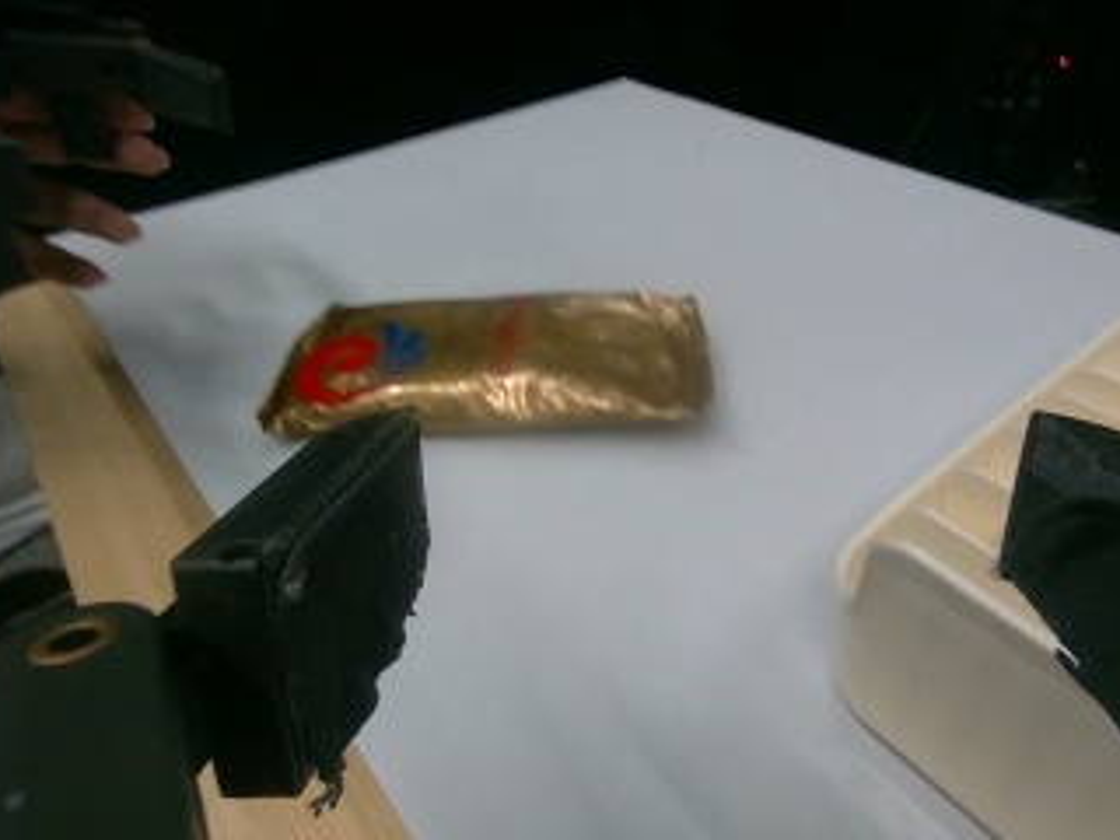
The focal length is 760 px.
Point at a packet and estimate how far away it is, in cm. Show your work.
Pixel: (586, 358)
Edge pixels: (283, 372), (709, 353)
Size in pixels = √((709 - 283)² + (372 - 353)²) = 426 px
Actual size ≈ 19.6 cm
Depth = focal length × actual size / size in pixels = 760 × 19.6 / 426 = 35.0 cm
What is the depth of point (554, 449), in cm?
33.0
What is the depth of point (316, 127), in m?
0.970
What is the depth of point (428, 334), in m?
0.354
